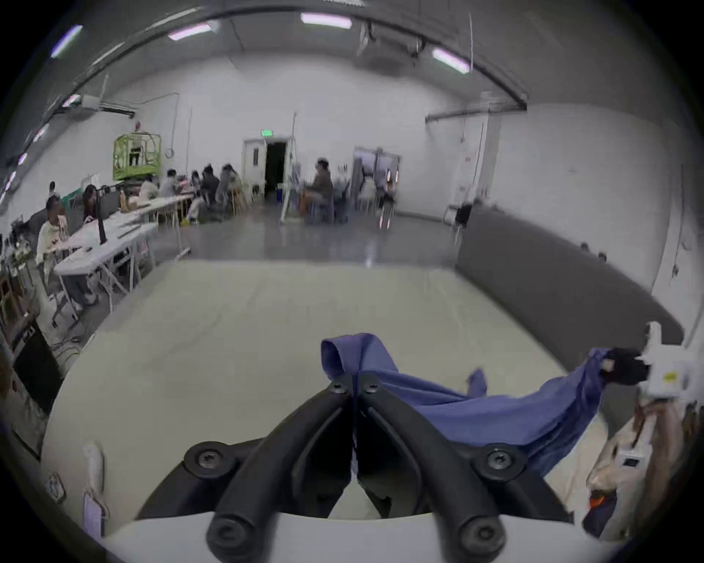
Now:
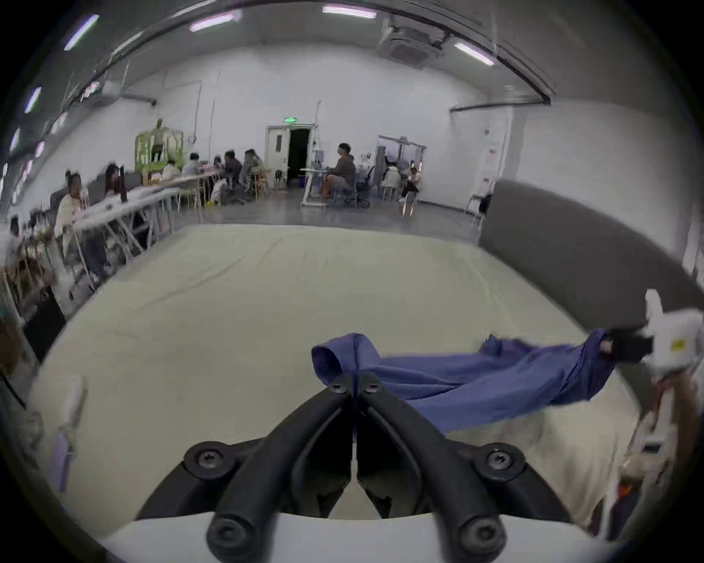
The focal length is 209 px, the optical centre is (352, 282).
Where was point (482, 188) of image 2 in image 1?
[458, 198]
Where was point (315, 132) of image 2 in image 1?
[291, 145]
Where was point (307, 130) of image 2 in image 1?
[284, 143]
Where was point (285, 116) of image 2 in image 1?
[261, 128]
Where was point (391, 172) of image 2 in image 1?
[367, 183]
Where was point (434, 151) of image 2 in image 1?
[410, 161]
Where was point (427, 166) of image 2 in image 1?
[403, 177]
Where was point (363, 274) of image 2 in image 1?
[346, 309]
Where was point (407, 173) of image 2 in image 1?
[384, 184]
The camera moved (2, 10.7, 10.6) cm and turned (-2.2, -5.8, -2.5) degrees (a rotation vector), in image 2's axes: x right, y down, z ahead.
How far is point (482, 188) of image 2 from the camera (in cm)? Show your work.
Same point in image 1: (458, 198)
Lens distortion: too large to triangulate
Depth by eye ≈ 619.2 cm
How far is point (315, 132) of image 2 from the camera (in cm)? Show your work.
Same point in image 1: (291, 145)
Lens distortion: too large to triangulate
Depth by eye ≈ 513.4 cm
